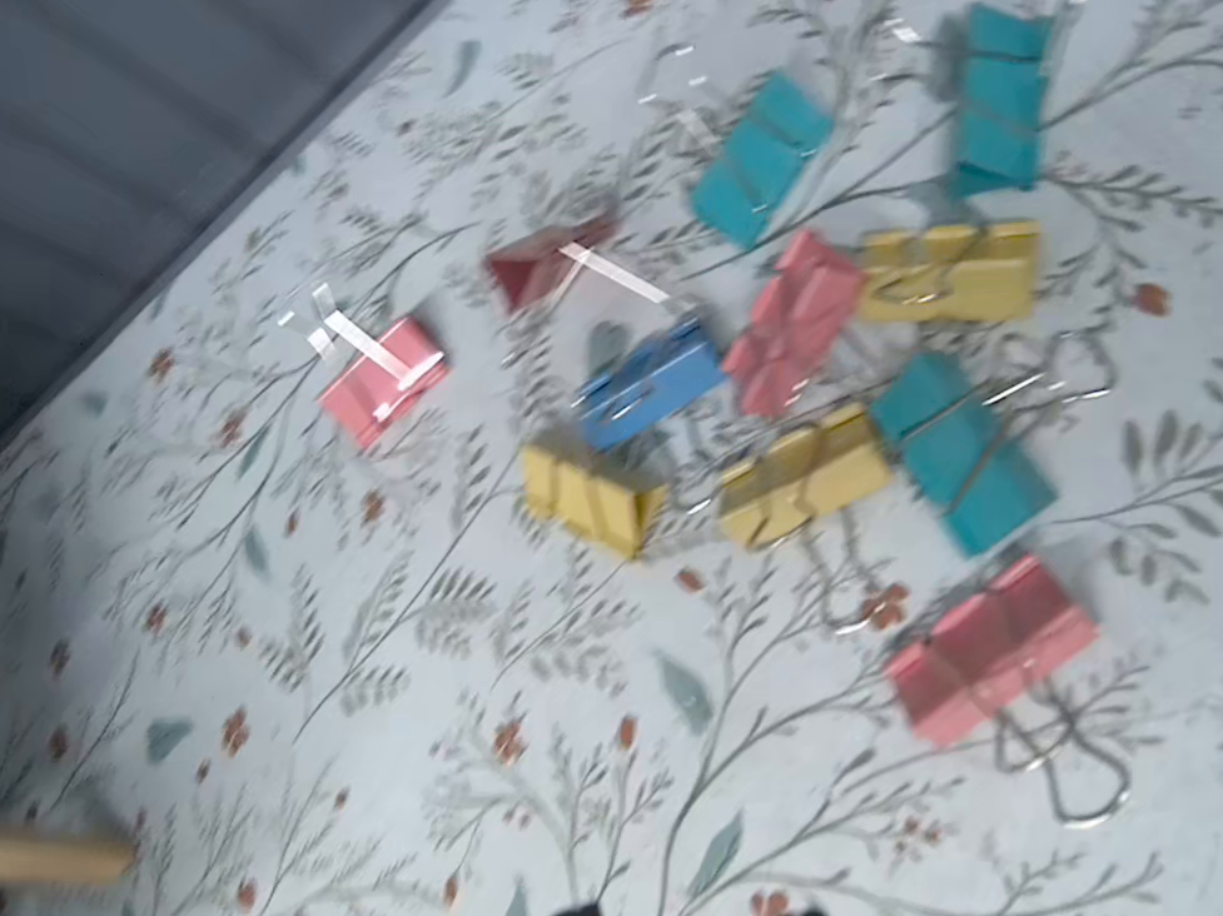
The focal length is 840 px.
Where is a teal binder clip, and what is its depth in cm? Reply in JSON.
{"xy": [1002, 80], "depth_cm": 25.4}
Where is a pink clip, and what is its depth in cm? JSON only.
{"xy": [1019, 628], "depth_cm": 21.7}
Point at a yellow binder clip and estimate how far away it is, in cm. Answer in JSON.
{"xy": [576, 493], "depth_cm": 28.8}
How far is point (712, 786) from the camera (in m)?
0.26
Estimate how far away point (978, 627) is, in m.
0.22
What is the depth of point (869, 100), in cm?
29.0
